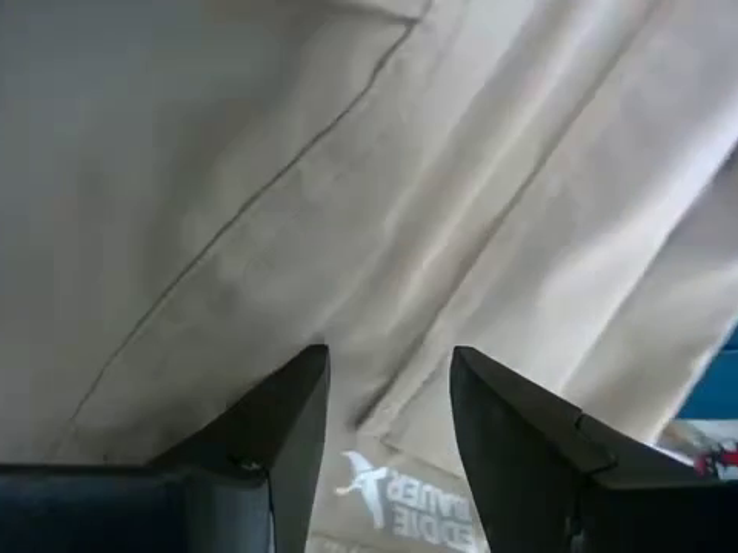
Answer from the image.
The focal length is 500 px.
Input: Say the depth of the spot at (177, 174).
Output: 0.094 meters
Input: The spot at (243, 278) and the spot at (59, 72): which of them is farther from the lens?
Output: The spot at (243, 278)
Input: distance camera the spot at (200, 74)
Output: 0.090 meters
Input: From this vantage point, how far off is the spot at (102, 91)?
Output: 0.083 meters
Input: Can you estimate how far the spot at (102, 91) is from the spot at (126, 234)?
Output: 0.026 meters
